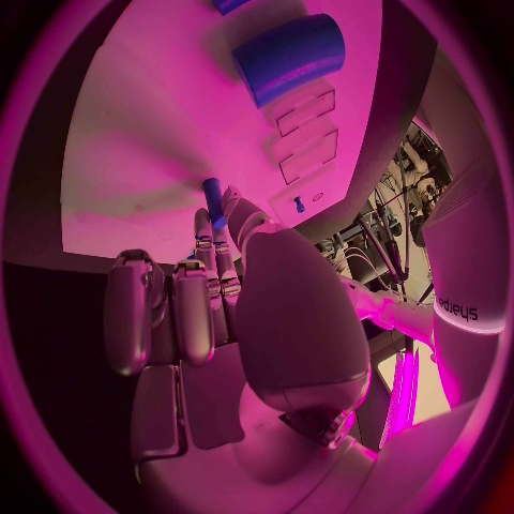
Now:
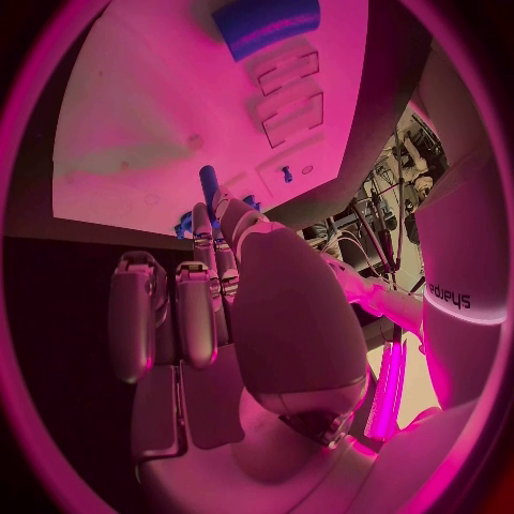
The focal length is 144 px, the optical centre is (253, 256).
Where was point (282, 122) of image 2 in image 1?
[297, 160]
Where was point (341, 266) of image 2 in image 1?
[351, 284]
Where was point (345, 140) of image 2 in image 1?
[353, 165]
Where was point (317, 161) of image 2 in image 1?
[327, 187]
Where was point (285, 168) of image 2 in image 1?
[297, 198]
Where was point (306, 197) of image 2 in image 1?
[315, 219]
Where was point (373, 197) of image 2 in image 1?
[378, 208]
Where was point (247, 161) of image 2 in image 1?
[261, 195]
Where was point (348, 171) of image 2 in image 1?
[355, 191]
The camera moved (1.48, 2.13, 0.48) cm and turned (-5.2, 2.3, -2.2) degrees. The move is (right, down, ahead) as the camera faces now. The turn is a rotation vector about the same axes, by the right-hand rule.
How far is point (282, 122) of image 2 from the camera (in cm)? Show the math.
In image 1: (297, 160)
Lens distortion: too large to triangulate
Depth ≈ 12.5 cm
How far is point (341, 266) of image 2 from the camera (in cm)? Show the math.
In image 1: (351, 284)
Lens distortion: too large to triangulate
Depth ≈ 38.3 cm
